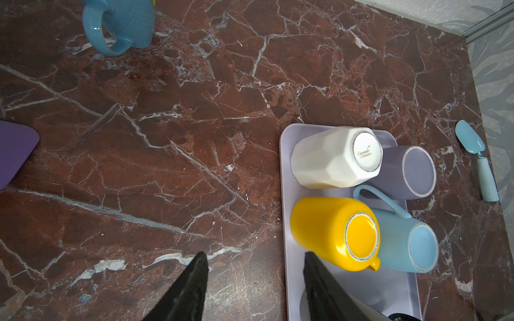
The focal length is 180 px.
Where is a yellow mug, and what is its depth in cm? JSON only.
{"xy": [334, 225], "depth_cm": 20.7}
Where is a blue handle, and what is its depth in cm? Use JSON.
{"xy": [402, 213], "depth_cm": 24.2}
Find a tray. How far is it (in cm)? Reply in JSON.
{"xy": [386, 288], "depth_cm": 33.2}
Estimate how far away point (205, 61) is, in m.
0.289
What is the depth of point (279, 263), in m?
0.280
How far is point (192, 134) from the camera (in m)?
0.267
